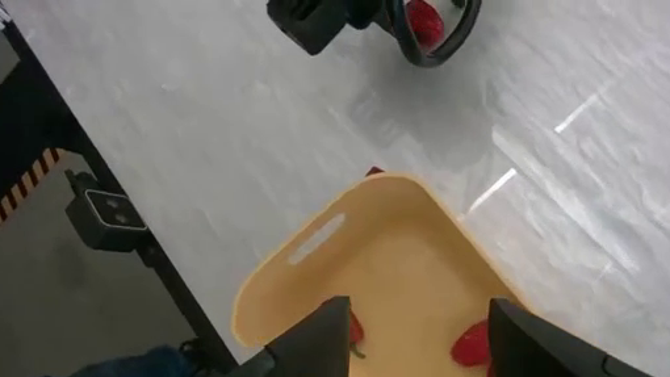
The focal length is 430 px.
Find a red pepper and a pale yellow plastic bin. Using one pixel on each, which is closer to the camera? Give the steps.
Red pepper: pixel (469, 350), depth ≈ 28.1 cm
Pale yellow plastic bin: pixel (385, 251), depth ≈ 31.8 cm
Comparison: 28.1 < 31.8
Answer: red pepper
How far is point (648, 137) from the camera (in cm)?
28.4
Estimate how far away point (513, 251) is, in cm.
29.7
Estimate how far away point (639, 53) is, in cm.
29.2
